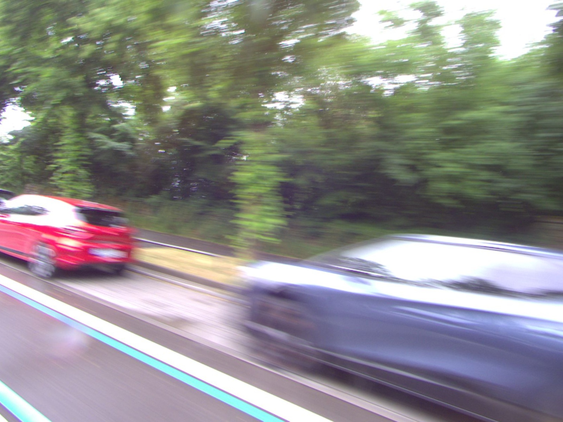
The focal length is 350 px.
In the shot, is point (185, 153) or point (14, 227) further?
point (185, 153)

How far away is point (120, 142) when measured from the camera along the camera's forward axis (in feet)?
62.2

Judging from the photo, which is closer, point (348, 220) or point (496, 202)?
point (496, 202)

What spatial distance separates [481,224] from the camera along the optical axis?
473 inches

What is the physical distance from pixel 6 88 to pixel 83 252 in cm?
1648

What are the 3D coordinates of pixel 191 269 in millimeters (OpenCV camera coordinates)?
(-2017, 1260, 7651)

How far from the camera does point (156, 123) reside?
53.7ft

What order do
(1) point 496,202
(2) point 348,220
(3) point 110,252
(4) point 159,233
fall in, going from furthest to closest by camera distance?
1. (4) point 159,233
2. (2) point 348,220
3. (1) point 496,202
4. (3) point 110,252

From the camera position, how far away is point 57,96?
10.7 meters

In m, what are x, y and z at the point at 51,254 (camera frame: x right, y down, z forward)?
(-3.99, 0.72, 5.90)

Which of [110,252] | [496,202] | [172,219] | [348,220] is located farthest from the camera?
[172,219]

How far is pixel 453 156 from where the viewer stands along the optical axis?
34.3ft

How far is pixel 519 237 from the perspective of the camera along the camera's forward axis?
35.1 feet

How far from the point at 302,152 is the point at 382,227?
13.1ft

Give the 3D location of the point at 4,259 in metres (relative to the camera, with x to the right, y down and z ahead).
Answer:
(-5.91, 0.98, 7.21)

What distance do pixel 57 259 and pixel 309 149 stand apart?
8.36 m

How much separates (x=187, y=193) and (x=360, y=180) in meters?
8.98

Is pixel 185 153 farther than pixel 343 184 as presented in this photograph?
Yes

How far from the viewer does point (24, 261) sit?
7.12 metres

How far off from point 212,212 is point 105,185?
9538 millimetres

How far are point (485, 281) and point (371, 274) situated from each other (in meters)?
0.94

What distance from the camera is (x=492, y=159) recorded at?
1017 cm

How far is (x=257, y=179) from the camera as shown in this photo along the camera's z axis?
26.1 feet
